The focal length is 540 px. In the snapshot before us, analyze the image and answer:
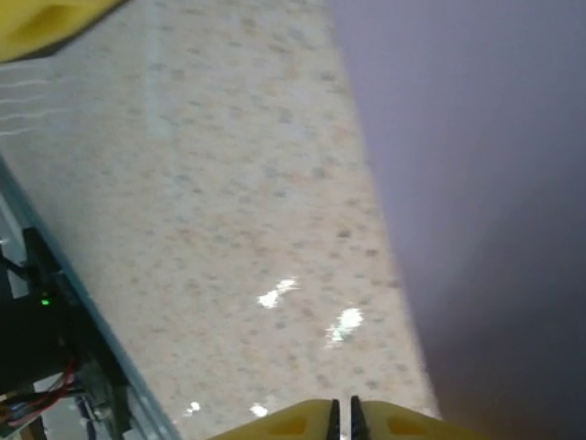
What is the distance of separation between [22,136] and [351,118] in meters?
0.373

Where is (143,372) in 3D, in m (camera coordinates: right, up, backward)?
(-0.083, -0.085, -0.309)

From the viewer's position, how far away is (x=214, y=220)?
0.181 metres

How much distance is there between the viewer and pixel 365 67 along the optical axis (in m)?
0.106

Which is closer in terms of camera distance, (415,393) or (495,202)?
(495,202)

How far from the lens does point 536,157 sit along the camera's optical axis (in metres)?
0.081

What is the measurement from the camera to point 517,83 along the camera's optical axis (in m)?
0.080

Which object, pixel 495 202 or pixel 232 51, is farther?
pixel 232 51

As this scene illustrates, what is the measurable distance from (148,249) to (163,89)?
0.273ft

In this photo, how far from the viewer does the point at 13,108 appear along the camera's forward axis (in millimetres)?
420

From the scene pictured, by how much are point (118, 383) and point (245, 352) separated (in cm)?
19.2

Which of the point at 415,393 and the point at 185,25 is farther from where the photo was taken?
the point at 185,25

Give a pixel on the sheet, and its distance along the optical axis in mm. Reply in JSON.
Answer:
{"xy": [557, 94], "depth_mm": 76}

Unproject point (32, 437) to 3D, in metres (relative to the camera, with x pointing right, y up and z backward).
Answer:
(-0.681, -0.571, -1.463)

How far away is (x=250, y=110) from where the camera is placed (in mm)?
146

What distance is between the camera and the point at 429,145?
98 mm

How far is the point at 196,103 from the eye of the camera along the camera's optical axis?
171mm

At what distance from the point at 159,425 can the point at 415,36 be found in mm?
277
